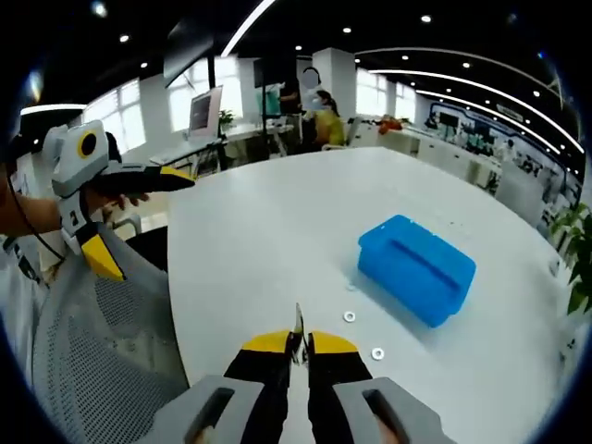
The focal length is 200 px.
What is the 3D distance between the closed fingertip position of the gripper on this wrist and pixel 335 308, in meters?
0.120

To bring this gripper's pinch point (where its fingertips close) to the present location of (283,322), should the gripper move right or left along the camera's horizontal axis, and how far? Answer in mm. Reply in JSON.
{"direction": "left", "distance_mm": 22}

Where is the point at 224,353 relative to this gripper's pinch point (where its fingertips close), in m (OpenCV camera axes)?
(-0.089, 0.073, 0.057)

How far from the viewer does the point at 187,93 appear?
2797 millimetres

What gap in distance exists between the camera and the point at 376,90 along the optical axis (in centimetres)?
414.8

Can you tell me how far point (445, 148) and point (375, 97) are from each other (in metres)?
3.829

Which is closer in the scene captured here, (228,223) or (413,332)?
(413,332)

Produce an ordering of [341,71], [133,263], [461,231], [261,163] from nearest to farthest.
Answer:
[133,263] < [461,231] < [261,163] < [341,71]

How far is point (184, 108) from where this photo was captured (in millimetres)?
2961

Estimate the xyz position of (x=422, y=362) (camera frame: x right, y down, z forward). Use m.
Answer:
(0.144, 0.148, 0.159)

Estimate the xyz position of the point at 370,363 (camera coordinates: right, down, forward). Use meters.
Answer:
(0.079, 0.140, 0.171)

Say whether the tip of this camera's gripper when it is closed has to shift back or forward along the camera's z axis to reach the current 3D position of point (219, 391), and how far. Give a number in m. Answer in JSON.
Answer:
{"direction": "back", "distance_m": 0.079}

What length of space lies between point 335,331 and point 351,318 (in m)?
0.028

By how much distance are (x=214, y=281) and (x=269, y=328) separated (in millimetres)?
117

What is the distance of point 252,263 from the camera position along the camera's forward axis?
0.988ft

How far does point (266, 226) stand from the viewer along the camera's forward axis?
38.0 cm

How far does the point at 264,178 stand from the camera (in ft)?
1.957

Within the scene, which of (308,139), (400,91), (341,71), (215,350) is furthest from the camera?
(400,91)

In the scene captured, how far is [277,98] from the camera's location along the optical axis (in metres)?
1.434

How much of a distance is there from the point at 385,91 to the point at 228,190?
20.566ft

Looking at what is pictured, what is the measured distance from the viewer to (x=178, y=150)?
2.252 ft

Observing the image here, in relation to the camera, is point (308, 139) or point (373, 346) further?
point (308, 139)

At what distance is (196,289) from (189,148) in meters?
0.663

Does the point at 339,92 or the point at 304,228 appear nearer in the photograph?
the point at 304,228

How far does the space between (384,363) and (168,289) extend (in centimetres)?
33.2

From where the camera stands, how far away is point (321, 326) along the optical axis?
215mm

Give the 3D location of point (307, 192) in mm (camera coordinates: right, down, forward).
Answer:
(23, -111, 497)
